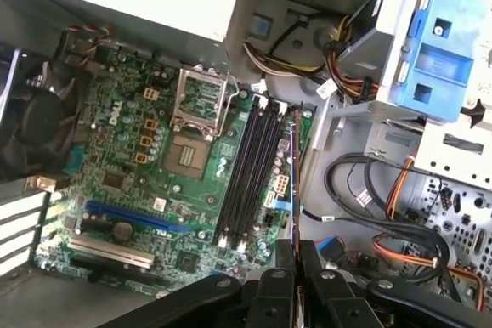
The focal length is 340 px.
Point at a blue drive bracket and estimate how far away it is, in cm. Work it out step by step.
Location: (438, 48)
Edge pixels: (406, 41), (473, 61)
Span in the image = sqrt((473 - 406)^2 + (61 - 41)^2) = 70 px
Physical span ≈ 4.4 cm
Depth = focal length * physical span / span in the image = 340 * 4.4 / 70 = 21.4 cm
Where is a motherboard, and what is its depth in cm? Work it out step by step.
Location: (176, 198)
Edge pixels: (149, 294), (202, 69)
Span in the image = sqrt((202 - 149)^2 + (294 - 69)^2) = 231 px
Physical span ≈ 24.6 cm
Depth = focal length * physical span / span in the image = 340 * 24.6 / 231 = 36.2 cm
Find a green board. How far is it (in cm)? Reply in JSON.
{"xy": [110, 176], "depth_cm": 35.1}
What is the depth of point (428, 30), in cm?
21.0
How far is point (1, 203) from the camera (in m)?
0.283
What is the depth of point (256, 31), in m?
0.363
